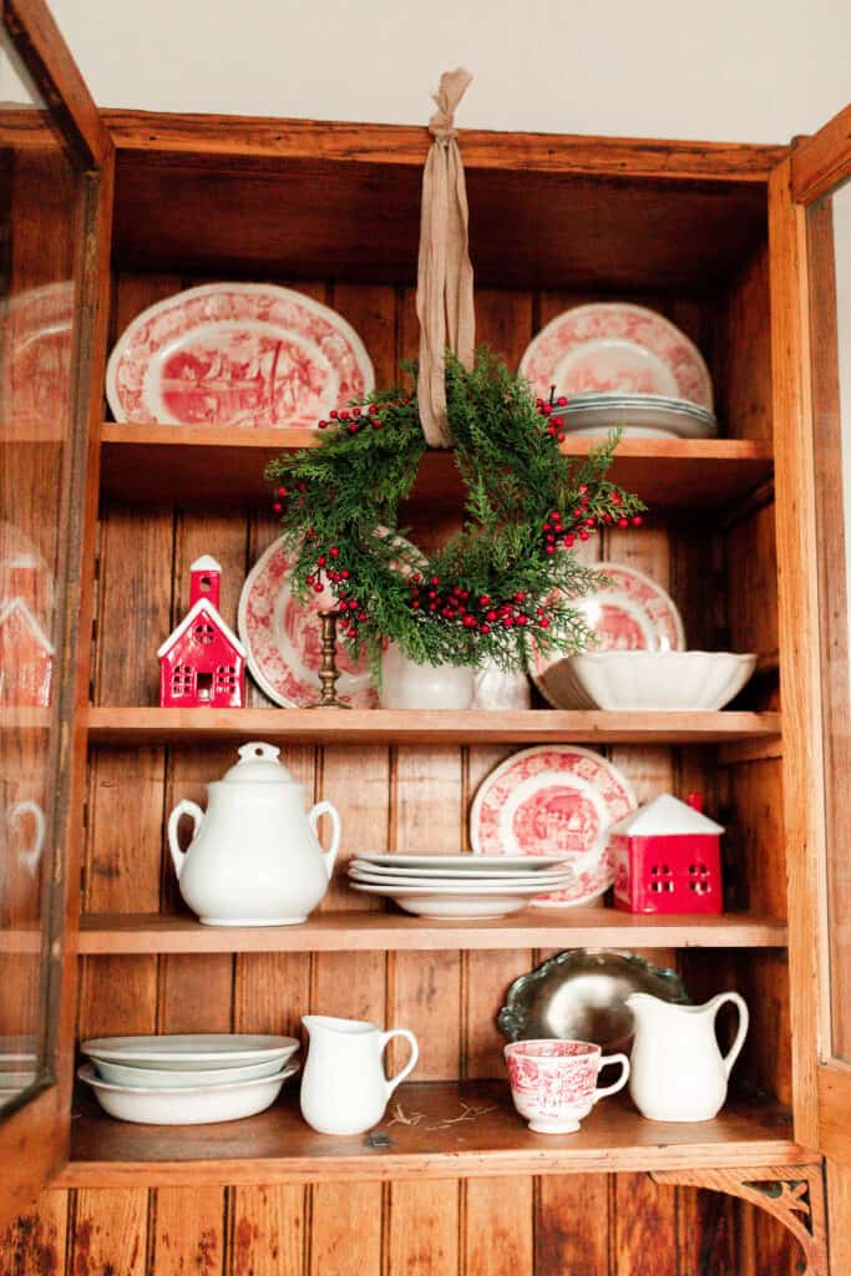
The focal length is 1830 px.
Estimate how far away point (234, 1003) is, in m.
1.986
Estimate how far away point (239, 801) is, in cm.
184.7
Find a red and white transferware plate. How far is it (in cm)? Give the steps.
Pixel: (236, 360)
Edges: (109, 365), (366, 355)
Span in the image = sqrt((366 - 109)^2 + (365 - 355)^2) = 257 px
Physical span: about 28.5 cm
Depth = focal length * physical span / span in the image = 1830 * 28.5 / 257 = 202.9 cm
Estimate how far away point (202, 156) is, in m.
1.819
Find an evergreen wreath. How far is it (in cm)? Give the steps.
Pixel: (495, 536)
Edges: (275, 511), (638, 523)
Span in the image = sqrt((638 - 275)^2 + (523 - 511)^2) = 363 px
Physical span: about 35.7 cm
Depth = focal length * physical span / span in the image = 1830 * 35.7 / 363 = 180.0 cm
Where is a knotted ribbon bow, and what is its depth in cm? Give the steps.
Pixel: (442, 264)
Edges: (437, 445), (450, 72)
Span in the image = sqrt((450 - 437)^2 + (445 - 72)^2) = 373 px
Physical span: about 36.9 cm
Depth = focal length * physical span / span in the image = 1830 * 36.9 / 373 = 181.0 cm
